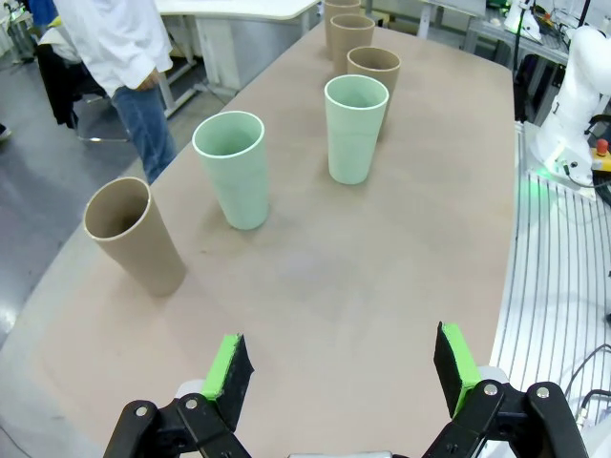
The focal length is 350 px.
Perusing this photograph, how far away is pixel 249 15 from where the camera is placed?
1067 mm

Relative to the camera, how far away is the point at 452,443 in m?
0.066

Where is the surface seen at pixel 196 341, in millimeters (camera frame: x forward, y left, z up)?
(416, 141, -137)

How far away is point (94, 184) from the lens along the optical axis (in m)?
1.817

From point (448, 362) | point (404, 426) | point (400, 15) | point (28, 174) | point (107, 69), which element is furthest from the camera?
point (400, 15)

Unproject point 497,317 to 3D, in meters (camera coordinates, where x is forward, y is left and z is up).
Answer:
(0.424, -0.268, -0.115)

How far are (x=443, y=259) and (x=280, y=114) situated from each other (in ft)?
1.394

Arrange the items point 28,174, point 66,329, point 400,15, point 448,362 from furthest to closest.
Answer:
point 400,15 → point 28,174 → point 66,329 → point 448,362

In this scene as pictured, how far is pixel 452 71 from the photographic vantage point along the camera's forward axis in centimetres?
79.1

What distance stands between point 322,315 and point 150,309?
9.30 inches

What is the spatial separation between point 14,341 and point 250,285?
5.493 feet

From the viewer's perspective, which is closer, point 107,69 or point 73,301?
point 73,301

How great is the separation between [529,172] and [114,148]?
2.264 metres

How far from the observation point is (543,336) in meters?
0.532

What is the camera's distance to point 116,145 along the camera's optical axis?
2.015 m

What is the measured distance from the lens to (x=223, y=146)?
448mm

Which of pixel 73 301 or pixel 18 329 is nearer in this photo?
pixel 73 301

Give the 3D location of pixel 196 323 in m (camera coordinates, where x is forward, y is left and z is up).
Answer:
(0.429, 0.144, -0.117)

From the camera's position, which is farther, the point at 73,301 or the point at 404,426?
the point at 73,301

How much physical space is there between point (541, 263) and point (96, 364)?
2.730 feet

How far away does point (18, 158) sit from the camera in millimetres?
2021

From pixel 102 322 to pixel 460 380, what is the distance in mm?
483

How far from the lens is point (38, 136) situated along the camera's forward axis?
2153 millimetres
